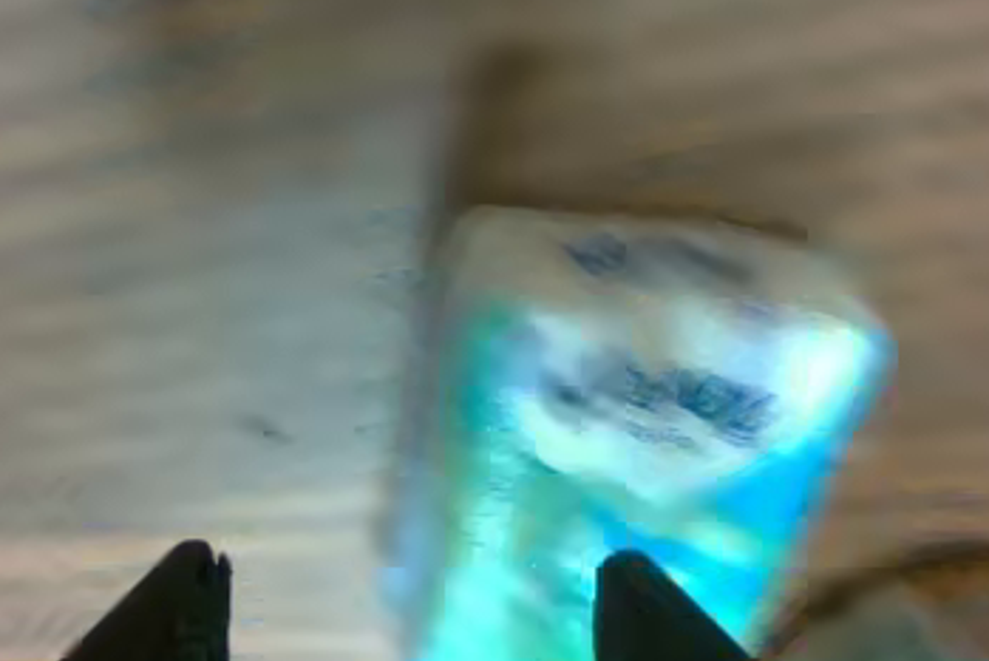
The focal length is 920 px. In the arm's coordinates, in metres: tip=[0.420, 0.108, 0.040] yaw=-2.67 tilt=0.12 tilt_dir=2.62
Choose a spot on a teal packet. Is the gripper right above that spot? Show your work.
Teal packet: at (661, 350)
Going straight down, the gripper lands at: (417, 351)
Gap right in the picture ≈ 0.028 m
Gap up in the picture ≈ 0.014 m
Picture right, in the arm's axes = (cos(yaw), sin(yaw)) = (cos(-2.67), sin(-2.67)) = (-0.891, -0.454)
Picture up, in the arm's axes = (-sin(yaw), cos(yaw)) = (0.454, -0.891)
Move = gap right × picture right + gap up × picture up = 0.028 × (-0.891, -0.454) + 0.014 × (0.454, -0.891) = (-0.019, -0.025) m
Goal = tip + move = (0.420, 0.108) + (-0.019, -0.025) = (0.401, 0.083) m
Length of the move = √((-0.019)² + (-0.025)²) = 0.031 m
Lined up (within 0.02 m)? 0.031 ≥ 0.02, so no
